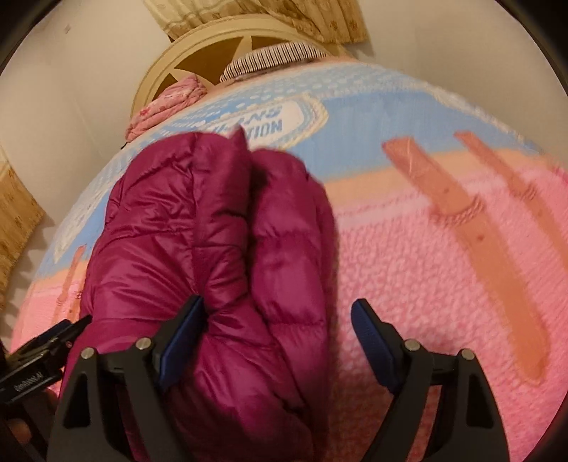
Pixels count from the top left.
[INFO] 3D distance between the point at (x=378, y=78) and the point at (x=329, y=243): 0.581 m
[INFO] farther one between the point at (x=280, y=124) and the point at (x=329, y=243): The point at (x=280, y=124)
[INFO] d(the point at (x=413, y=399), the point at (x=280, y=124)): 0.382 m
[INFO] the point at (x=413, y=399) depth estimate: 0.041 m
[INFO] depth reading for the point at (x=214, y=410): 0.069 m
[INFO] viewer distance to the point at (x=276, y=383): 0.076 m
[INFO] the point at (x=378, y=78) camera depth: 0.424 m
